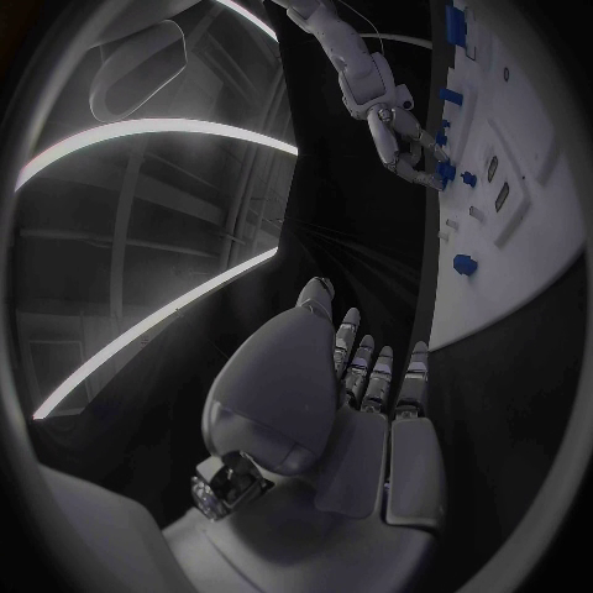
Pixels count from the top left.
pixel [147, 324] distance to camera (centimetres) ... 92.9
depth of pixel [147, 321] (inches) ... 36.6
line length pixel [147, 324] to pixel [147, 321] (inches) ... 0.6
